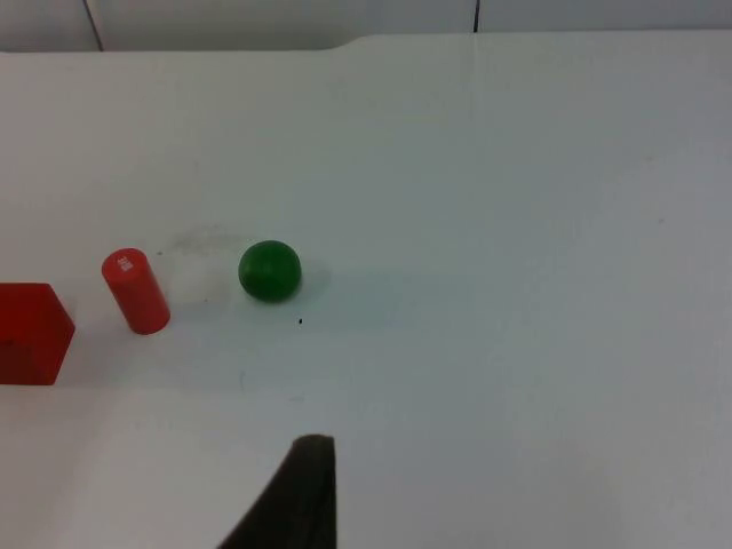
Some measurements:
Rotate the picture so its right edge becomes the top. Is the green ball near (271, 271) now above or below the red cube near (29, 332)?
above
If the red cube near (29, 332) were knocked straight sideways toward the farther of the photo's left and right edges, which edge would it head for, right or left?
right
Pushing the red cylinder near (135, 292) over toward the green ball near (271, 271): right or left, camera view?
right
